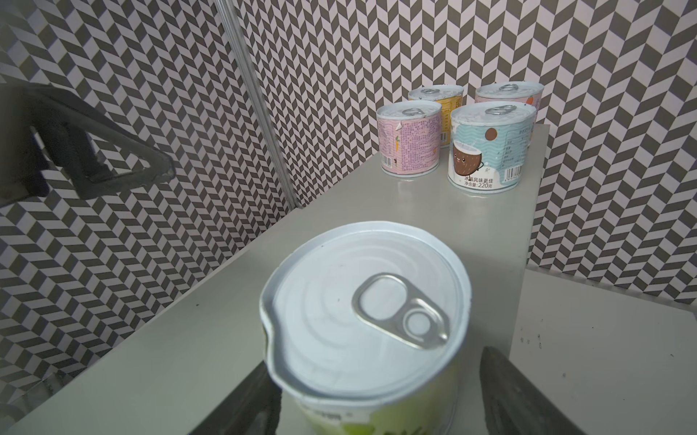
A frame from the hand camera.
please estimate depth for pixel (424, 243)
=> About 0.099 m.
please estimate depth for pixel (554, 410)
=> About 0.061 m.
please estimate depth for pixel (268, 156)
=> About 0.870 m.
please estimate depth for pixel (378, 282)
=> About 0.085 m.
